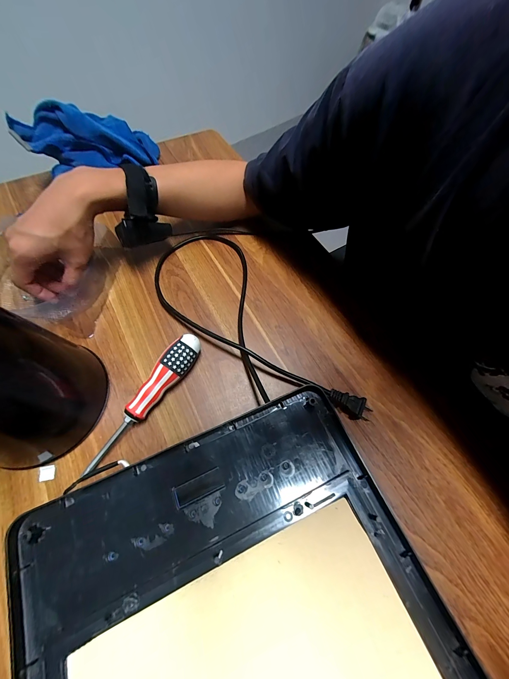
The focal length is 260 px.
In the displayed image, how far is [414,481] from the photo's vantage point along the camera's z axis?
0.284 m

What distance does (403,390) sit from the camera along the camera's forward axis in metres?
0.329

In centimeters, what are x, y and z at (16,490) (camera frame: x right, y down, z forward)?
(-24.9, 15.8, 26.8)

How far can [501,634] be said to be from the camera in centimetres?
23.3

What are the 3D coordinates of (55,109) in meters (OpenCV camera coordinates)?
(-0.333, -0.385, 0.427)

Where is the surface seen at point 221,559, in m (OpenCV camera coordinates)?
(-0.025, 0.168, 0.195)

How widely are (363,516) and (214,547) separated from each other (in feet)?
0.401

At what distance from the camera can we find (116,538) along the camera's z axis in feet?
0.667

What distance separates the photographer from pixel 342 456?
235mm

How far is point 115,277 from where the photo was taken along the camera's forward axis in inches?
15.46

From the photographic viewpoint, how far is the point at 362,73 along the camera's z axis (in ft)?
0.657

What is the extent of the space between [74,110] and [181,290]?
1.222ft

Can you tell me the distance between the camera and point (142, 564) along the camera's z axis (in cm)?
19.5

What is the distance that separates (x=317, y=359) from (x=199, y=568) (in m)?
0.243

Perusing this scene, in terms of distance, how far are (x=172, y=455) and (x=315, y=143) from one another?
0.331 m

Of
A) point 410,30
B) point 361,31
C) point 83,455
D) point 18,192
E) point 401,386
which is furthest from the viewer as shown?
point 361,31

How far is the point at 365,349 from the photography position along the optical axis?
352 millimetres

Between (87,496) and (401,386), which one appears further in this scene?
(401,386)

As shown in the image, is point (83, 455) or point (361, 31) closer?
point (83, 455)

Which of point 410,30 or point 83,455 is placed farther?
point 83,455

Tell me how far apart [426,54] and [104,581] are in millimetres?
429

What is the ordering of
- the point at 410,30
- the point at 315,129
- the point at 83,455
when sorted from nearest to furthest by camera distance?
1. the point at 410,30
2. the point at 315,129
3. the point at 83,455

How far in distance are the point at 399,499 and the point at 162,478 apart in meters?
0.248
